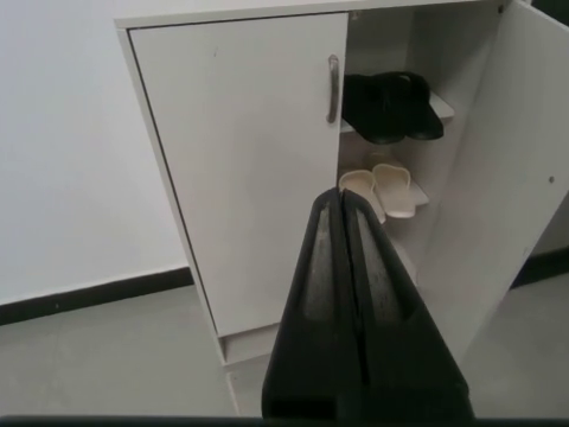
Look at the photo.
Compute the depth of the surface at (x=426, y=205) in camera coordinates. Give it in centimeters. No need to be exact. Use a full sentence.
The surface at (x=426, y=205) is at a depth of 81cm.
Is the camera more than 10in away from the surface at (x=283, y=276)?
Yes
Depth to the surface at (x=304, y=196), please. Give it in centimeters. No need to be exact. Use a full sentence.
From the lens, the surface at (x=304, y=196) is about 59cm away.
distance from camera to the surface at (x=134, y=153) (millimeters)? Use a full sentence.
In this image, the depth of the surface at (x=134, y=153) is roughly 779mm.
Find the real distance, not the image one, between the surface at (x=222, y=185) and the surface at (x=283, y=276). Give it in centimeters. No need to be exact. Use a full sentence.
The surface at (x=222, y=185) and the surface at (x=283, y=276) sit about 25cm from each other.
